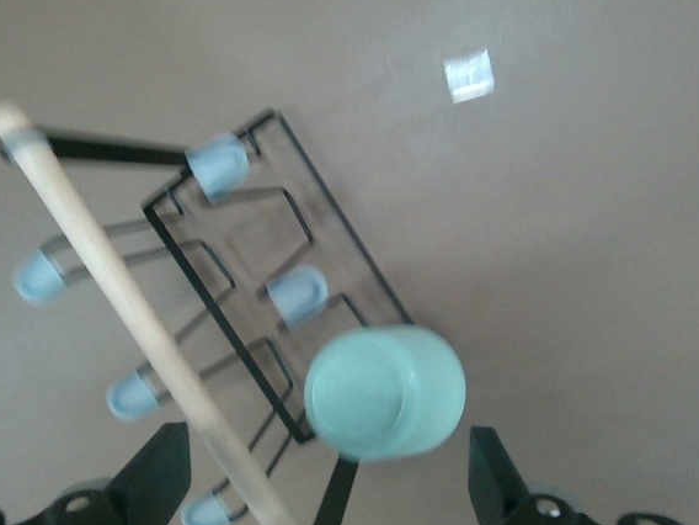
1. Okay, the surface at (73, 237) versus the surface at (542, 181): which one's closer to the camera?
The surface at (73, 237).
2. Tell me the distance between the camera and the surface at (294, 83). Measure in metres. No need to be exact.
0.35 meters.
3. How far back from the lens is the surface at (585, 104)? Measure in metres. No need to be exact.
0.31 meters.
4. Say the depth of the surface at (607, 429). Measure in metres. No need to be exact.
0.35 meters.
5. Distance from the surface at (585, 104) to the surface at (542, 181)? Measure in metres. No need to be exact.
0.06 meters.
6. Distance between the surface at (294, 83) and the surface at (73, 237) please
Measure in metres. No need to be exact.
0.21 meters.
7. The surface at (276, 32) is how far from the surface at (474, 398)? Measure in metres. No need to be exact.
0.31 meters.
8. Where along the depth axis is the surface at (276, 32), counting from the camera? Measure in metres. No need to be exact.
0.34 meters.
